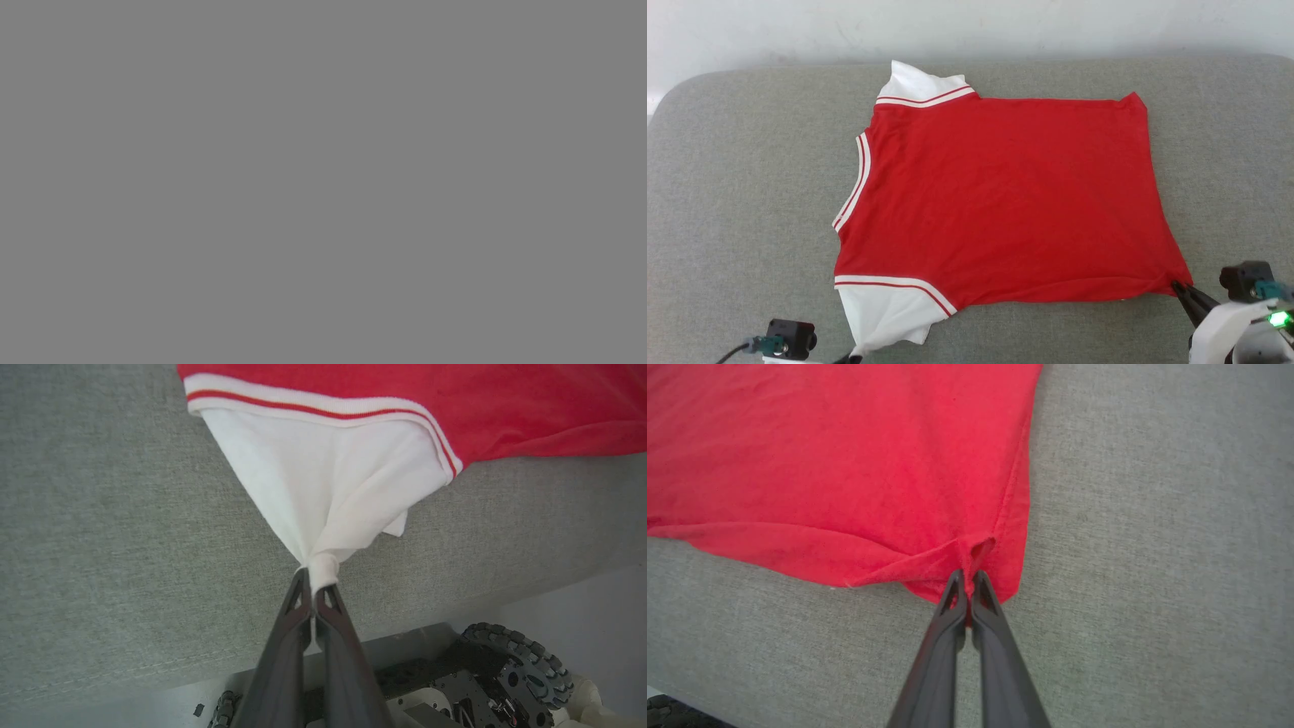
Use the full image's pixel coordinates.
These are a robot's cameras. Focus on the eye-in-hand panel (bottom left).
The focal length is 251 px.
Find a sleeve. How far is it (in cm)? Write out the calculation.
Location: (328, 480)
Endpoints: (255, 505), (382, 421)
Size in the image = sqrt((382 - 255)^2 + (505 - 421)^2) = 152 px
Actual size: about 8.6 cm
Depth = focal length * actual size / size in the image = 251 * 8.6 / 152 = 14.2 cm
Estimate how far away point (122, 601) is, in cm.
12.3
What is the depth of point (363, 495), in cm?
13.4
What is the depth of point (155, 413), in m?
0.123
